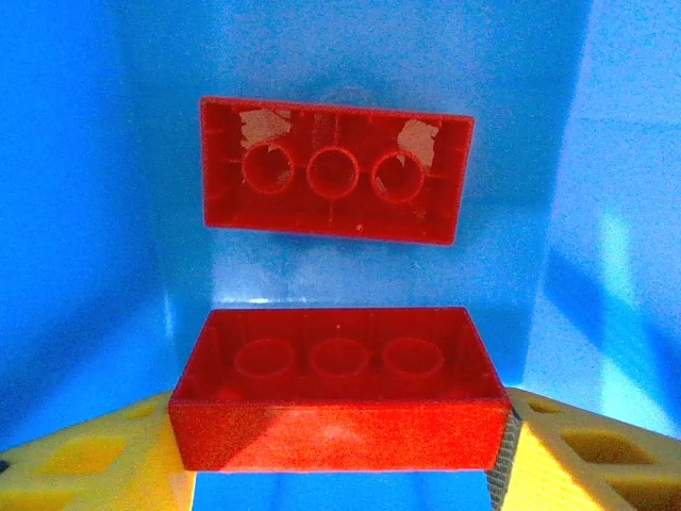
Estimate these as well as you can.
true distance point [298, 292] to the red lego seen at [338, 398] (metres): 0.061
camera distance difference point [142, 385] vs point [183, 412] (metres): 0.050
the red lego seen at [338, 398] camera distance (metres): 0.082
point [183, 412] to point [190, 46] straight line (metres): 0.094
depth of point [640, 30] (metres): 0.092
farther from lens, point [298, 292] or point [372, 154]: point [298, 292]
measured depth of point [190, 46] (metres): 0.113
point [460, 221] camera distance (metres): 0.129
